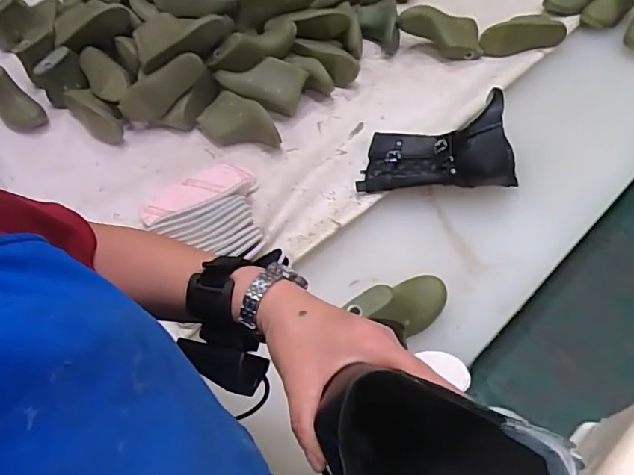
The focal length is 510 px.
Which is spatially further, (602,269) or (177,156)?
(177,156)

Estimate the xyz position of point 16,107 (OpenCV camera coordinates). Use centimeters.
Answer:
(-48.6, -21.0, 82.5)

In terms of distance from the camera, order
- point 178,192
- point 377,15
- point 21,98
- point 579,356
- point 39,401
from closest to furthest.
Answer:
point 39,401, point 579,356, point 178,192, point 21,98, point 377,15

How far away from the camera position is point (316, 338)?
0.311 metres

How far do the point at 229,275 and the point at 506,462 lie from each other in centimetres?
20.5

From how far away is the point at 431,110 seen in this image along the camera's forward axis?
0.821 meters

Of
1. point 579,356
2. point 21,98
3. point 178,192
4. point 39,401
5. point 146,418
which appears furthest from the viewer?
point 21,98

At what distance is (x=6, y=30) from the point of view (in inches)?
38.15

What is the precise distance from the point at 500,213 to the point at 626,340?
0.220 meters

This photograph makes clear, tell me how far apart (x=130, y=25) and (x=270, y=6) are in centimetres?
23.6

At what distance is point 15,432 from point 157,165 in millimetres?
628

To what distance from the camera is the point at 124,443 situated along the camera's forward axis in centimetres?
22.1

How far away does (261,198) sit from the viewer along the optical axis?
733mm

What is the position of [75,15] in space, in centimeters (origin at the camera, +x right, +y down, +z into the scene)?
(-40.9, -37.7, 86.5)

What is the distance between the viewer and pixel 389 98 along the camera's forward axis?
81.8 cm

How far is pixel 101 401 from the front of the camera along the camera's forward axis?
220mm

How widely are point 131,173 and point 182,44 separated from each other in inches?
8.74

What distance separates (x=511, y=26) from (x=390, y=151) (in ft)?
1.119

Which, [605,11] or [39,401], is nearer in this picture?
[39,401]

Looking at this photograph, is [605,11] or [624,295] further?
[605,11]

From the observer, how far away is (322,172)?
0.745 meters

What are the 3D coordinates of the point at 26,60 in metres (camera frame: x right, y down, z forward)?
(-0.496, -0.303, 0.871)

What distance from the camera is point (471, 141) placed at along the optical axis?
0.671 metres
